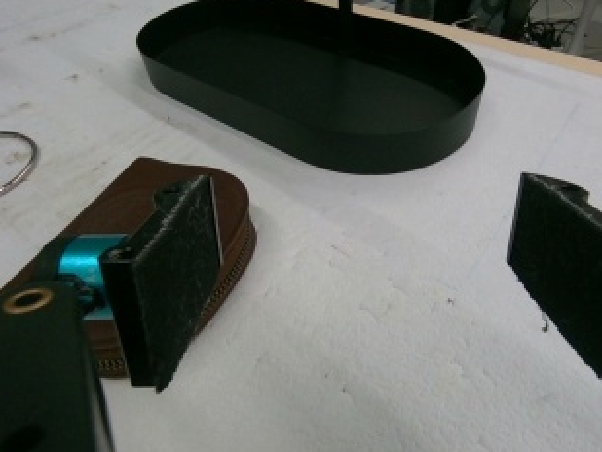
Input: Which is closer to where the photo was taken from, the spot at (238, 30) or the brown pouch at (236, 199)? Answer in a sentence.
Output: Measured from the camera, the closer of the spot at (238, 30) and the brown pouch at (236, 199) is the brown pouch at (236, 199).
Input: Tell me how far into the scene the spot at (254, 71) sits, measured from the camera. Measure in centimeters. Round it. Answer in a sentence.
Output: The depth of the spot at (254, 71) is 36 cm.
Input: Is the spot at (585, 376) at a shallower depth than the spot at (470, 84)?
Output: Yes
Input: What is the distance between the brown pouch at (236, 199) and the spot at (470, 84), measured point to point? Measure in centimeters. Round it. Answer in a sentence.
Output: The real-world distance between the brown pouch at (236, 199) and the spot at (470, 84) is approximately 20 cm.
